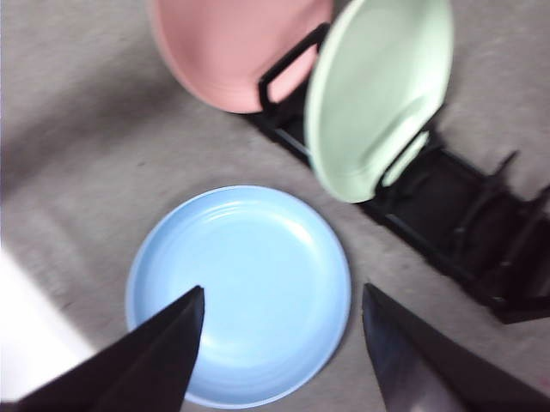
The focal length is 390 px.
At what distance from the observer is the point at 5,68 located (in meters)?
0.469

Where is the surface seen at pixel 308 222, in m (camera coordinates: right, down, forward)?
(0.027, 0.018, 0.389)

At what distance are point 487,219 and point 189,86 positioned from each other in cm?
32.6

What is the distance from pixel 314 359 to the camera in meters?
0.349

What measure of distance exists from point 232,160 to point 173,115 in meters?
0.092

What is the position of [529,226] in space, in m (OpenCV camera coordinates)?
(0.214, 0.018, 0.336)

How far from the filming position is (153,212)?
0.407 m

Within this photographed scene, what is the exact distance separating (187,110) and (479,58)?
369mm

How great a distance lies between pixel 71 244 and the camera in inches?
15.44

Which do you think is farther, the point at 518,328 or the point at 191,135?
the point at 191,135

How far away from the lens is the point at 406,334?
8.7 cm

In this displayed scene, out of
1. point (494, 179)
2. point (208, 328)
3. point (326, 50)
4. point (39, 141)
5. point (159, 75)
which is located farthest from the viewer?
point (159, 75)

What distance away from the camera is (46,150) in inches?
16.91

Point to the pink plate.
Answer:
(233, 44)

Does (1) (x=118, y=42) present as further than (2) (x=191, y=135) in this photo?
Yes

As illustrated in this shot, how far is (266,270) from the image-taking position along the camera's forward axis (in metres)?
0.381

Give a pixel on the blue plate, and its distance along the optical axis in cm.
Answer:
(245,287), 37.5 cm

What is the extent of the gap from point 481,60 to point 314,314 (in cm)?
38.1

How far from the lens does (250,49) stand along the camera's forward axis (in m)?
0.426
